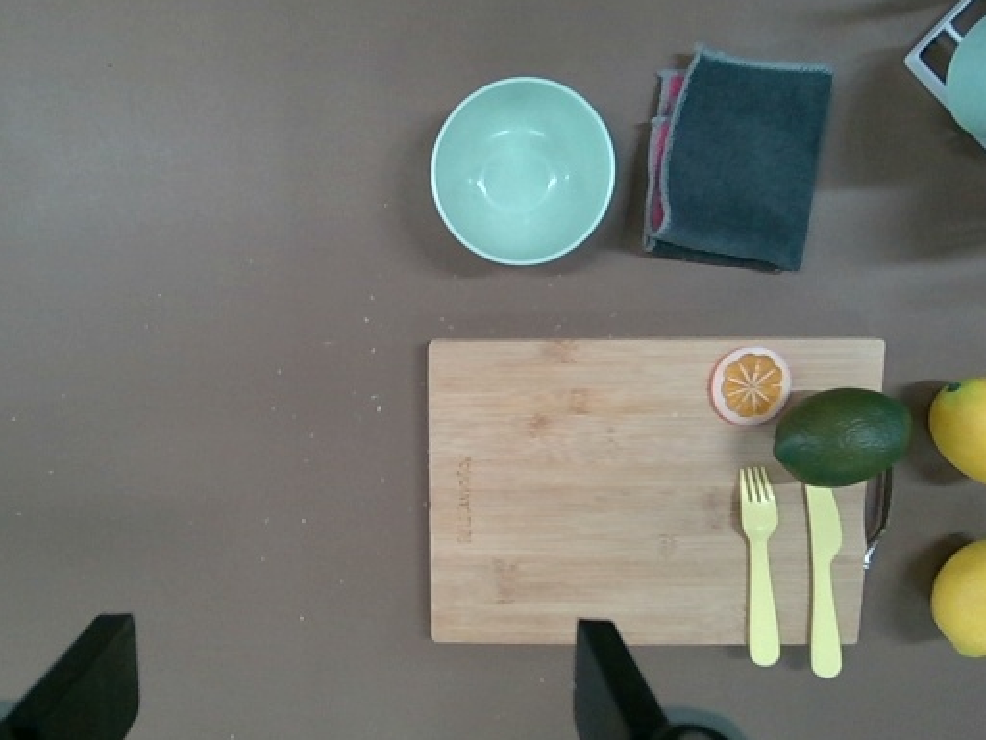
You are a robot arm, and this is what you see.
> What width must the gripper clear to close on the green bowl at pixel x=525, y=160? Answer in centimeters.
About 12.0 centimeters
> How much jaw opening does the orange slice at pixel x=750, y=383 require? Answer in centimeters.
About 5.6 centimeters
